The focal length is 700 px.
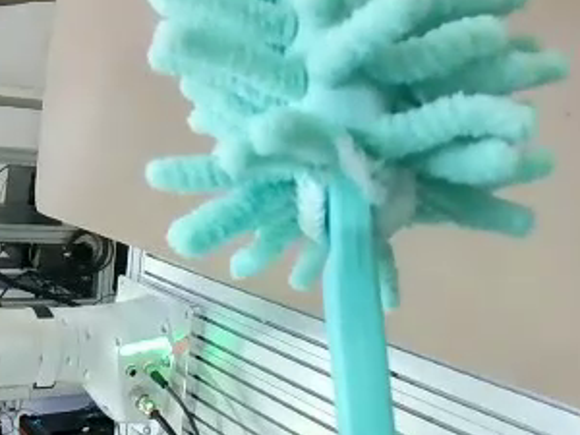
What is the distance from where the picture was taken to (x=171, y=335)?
977 millimetres

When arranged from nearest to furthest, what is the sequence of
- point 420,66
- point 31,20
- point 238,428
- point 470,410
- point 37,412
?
point 420,66
point 470,410
point 238,428
point 37,412
point 31,20

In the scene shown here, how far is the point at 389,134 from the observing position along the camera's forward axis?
0.419ft

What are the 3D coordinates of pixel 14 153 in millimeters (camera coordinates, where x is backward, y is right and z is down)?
(-2163, -890, -221)

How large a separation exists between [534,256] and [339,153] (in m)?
0.339

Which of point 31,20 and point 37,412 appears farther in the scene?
point 31,20

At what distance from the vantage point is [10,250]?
2.496 metres

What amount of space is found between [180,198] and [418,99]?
2.082ft

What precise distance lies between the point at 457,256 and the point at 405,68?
1.205 feet

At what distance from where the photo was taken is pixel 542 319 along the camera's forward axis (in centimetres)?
42.2

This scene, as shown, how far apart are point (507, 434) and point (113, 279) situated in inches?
83.01

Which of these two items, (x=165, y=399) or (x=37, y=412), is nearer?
(x=165, y=399)

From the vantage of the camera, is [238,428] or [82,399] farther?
[82,399]

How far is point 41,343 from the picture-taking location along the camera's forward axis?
2.868 feet

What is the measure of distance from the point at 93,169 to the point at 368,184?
0.845 meters

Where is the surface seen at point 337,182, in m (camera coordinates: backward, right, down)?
(-0.130, 0.009, -0.007)

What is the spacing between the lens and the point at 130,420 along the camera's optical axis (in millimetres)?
981

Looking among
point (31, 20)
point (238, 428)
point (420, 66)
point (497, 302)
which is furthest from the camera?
point (31, 20)

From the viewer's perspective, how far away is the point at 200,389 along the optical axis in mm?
950

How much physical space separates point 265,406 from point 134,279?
1.229ft

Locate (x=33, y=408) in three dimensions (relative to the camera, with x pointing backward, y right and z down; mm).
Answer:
(-2250, -886, 646)

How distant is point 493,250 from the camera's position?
1.487ft

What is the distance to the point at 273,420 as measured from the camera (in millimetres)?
830
